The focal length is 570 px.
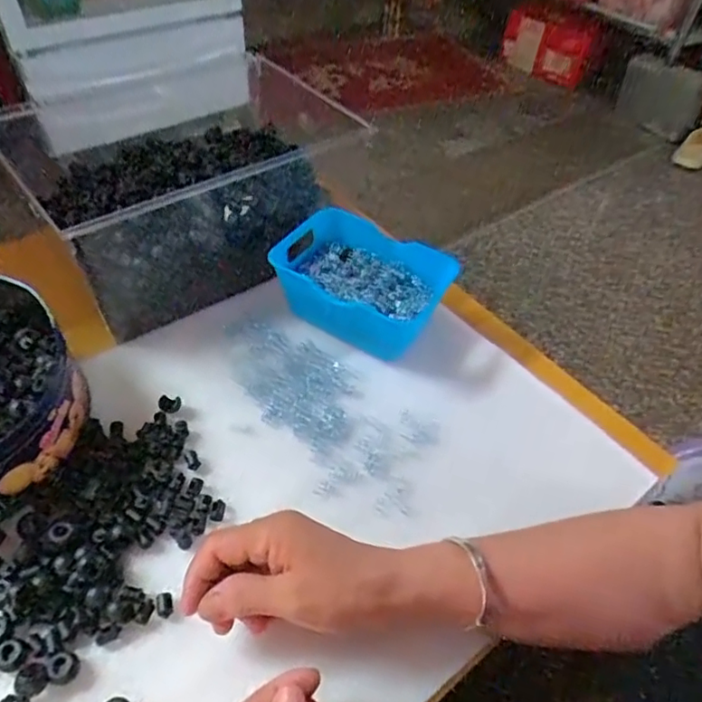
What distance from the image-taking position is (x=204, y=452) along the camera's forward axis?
446 millimetres

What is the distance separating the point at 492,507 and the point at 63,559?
30.8 cm

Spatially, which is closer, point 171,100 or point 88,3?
point 88,3

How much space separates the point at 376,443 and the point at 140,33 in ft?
4.290

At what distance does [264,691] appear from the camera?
1.014ft

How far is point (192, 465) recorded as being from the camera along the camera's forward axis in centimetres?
43.5

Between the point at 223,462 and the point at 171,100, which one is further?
the point at 171,100

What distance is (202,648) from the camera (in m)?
0.352

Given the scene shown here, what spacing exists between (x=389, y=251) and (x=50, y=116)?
1.329 meters

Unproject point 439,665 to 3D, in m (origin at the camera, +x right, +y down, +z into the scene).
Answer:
(0.055, 0.196, 0.357)

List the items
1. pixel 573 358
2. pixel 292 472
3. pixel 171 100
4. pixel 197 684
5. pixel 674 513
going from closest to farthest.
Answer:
pixel 197 684 < pixel 674 513 < pixel 292 472 < pixel 573 358 < pixel 171 100

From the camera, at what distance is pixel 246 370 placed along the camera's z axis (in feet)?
1.647

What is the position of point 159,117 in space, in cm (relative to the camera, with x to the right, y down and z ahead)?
(-49.2, -60.1, 147.1)

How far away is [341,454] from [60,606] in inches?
8.40

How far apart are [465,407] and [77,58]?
1403 mm

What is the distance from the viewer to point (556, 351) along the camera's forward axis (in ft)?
4.028

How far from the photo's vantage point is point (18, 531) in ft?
1.267

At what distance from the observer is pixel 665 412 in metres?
1.172

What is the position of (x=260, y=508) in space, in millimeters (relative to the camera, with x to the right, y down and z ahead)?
(-66, 115, 417)

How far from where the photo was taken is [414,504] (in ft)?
1.425

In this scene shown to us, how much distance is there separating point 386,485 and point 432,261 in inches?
8.43

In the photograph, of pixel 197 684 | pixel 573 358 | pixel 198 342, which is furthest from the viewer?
pixel 573 358

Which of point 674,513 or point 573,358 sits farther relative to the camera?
point 573,358
